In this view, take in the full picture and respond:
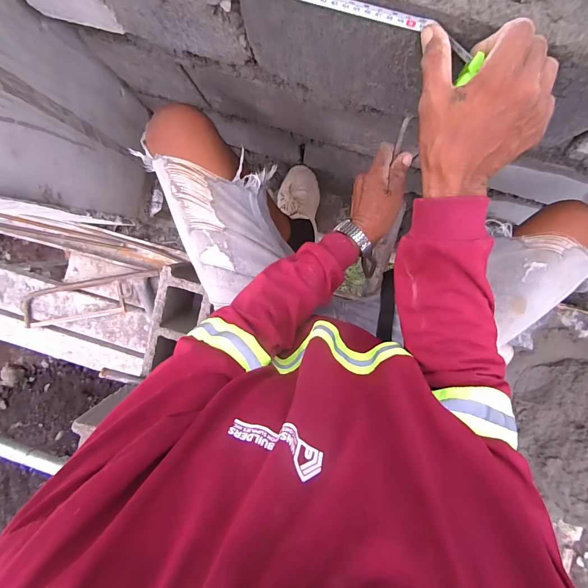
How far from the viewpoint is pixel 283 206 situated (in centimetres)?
89.6

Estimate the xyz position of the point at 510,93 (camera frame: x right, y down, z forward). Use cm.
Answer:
(16.7, -15.5, 25.3)

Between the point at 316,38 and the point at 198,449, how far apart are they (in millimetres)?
412

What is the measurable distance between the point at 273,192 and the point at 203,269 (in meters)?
0.479

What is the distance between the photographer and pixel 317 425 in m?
0.255

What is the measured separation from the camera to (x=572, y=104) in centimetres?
34.7

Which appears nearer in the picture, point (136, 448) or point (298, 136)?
point (136, 448)

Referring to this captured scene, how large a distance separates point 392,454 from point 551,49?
366 millimetres

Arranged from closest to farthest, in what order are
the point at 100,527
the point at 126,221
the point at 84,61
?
1. the point at 100,527
2. the point at 84,61
3. the point at 126,221

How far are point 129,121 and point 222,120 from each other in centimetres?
22.3

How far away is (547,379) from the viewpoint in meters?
0.863

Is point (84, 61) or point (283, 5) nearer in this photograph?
point (283, 5)

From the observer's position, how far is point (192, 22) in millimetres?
393

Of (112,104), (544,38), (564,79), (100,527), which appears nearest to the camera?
(100,527)

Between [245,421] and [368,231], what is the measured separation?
0.327 metres

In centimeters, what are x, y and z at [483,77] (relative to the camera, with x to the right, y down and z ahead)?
(14.8, -16.9, 25.6)

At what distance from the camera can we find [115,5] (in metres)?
0.399

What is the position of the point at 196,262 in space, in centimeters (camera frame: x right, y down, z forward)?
(-16.1, -5.1, 53.9)

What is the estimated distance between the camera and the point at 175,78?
56.7cm

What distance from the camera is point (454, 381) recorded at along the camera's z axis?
341 mm

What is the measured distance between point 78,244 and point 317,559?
41.56 inches

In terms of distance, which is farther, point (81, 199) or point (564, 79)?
point (81, 199)

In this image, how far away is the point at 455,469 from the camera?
9.87 inches
